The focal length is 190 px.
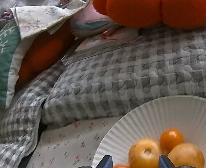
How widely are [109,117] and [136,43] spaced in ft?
0.587

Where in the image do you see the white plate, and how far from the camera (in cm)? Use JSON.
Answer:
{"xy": [186, 111], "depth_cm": 25.5}

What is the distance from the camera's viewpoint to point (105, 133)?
1.130 ft

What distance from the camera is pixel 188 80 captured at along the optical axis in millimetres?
287

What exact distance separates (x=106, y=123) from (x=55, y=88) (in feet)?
0.567

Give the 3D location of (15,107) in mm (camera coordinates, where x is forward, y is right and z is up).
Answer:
(512, -262, -59)

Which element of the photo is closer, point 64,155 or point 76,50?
point 64,155

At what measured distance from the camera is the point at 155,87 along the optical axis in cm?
31.8

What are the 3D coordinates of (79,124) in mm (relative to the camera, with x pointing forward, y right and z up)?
(411, -54, -87)

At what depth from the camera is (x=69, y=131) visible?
0.413 metres

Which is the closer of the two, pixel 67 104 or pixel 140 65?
pixel 140 65

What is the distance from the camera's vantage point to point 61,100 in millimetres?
424

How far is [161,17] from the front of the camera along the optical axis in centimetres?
35.7

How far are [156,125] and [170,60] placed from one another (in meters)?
0.123

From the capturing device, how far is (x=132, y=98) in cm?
34.1

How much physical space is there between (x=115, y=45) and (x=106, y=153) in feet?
0.925

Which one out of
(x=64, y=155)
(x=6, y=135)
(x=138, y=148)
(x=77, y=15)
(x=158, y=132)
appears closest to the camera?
(x=138, y=148)

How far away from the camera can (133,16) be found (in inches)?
14.63
